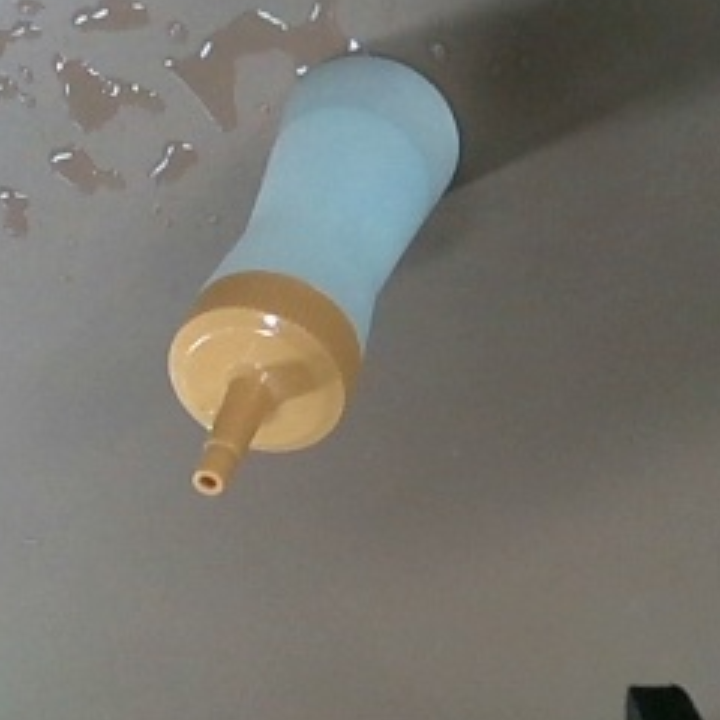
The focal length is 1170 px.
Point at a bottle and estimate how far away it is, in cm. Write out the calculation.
Location: (268, 352)
Edges: (235, 246), (373, 312)
Size in pixels = √((373 − 235)² + (312 − 246)²) = 153 px
True size ≈ 4.6 cm
Distance = focal length × true size ÷ size in pixels = 1170 × 4.6 ÷ 153 = 35.2 cm
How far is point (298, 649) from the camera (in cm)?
65.2
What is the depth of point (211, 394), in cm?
33.5
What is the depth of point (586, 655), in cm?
60.3
